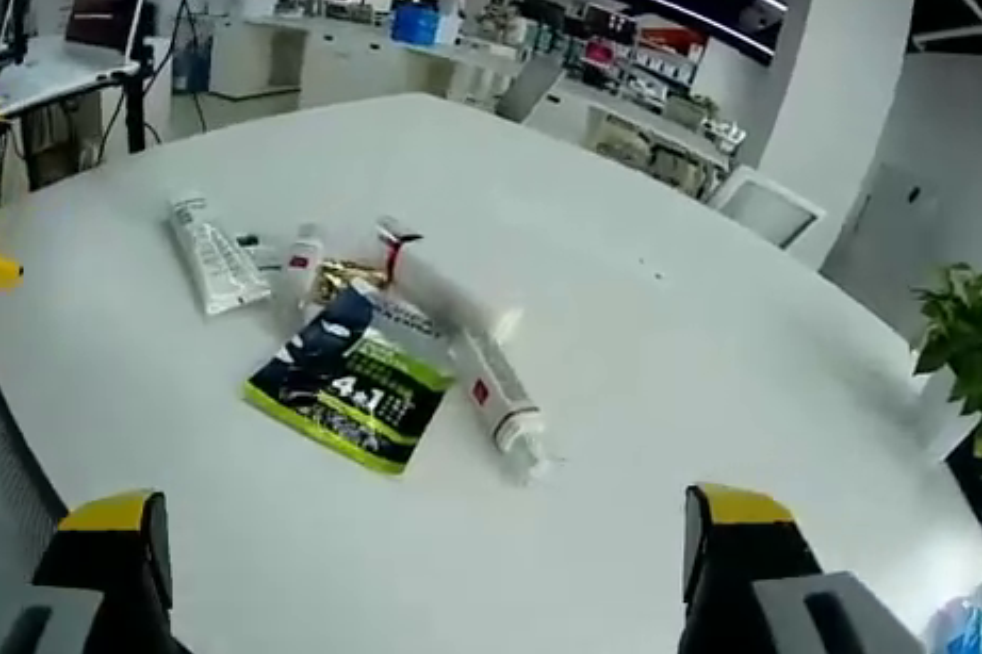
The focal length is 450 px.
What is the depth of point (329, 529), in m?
0.211
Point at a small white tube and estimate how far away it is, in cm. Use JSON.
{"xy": [514, 422], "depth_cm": 26.4}
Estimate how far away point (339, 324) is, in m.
0.339
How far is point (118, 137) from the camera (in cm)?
157.5
